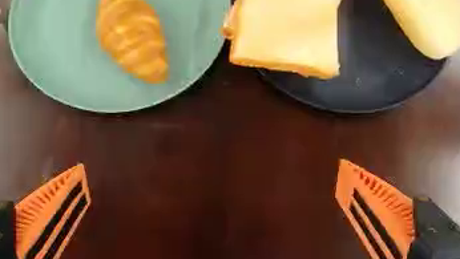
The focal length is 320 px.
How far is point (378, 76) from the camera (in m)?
0.353
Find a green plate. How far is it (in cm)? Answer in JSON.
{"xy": [52, 45], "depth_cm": 36.8}
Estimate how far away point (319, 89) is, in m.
0.348
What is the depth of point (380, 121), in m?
0.343
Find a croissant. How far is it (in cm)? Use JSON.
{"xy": [132, 29], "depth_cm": 33.0}
